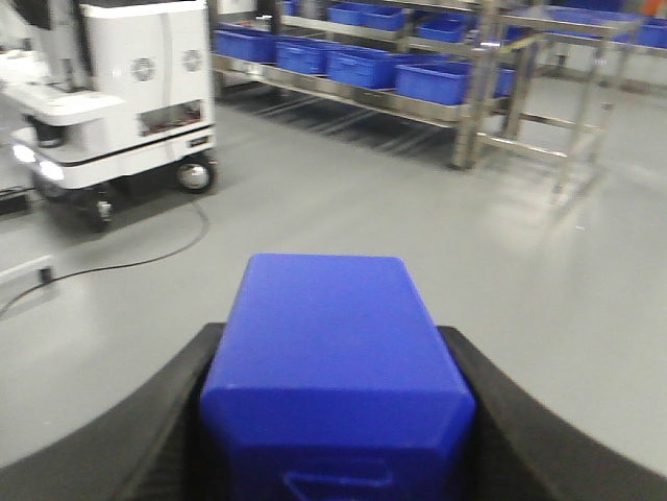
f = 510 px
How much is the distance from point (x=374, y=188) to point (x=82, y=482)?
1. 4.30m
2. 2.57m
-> 2. 2.57m
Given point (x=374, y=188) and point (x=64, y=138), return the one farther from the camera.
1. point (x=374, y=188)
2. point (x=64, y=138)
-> 1. point (x=374, y=188)
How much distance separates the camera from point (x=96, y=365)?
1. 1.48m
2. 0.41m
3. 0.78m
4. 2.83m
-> 1. 1.48m
